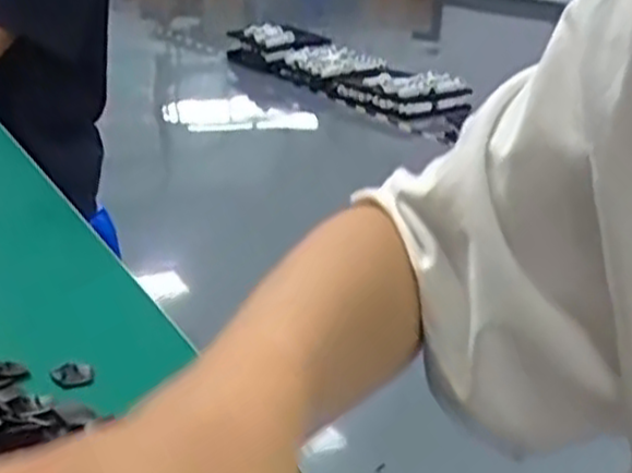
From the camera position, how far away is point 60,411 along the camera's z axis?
1.202 feet

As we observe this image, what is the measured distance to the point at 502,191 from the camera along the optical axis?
323mm

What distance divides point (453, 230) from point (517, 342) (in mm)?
50

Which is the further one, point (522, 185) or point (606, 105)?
point (522, 185)

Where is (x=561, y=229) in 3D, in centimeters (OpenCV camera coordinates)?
(9.0, -0.3, 32.1)

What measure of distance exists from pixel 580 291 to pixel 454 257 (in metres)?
0.048

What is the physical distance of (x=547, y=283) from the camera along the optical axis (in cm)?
33.2

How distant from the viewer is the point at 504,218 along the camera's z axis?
326 mm

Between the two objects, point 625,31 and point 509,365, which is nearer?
point 625,31

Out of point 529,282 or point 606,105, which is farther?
point 529,282

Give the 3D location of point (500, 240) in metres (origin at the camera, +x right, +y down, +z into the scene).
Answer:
(0.070, 0.001, 0.329)

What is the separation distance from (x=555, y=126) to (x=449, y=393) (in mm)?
119

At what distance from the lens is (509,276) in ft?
1.085

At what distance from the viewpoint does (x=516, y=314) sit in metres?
0.334

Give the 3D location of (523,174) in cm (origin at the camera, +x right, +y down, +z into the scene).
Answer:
(7.6, -2.2, 31.8)

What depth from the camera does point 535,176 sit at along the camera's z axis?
317 millimetres

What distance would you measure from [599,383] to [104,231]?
50.61 inches

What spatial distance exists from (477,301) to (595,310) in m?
0.044

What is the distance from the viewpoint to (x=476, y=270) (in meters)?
0.334

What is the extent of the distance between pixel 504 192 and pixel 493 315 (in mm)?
48

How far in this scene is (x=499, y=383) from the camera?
34.6 centimetres
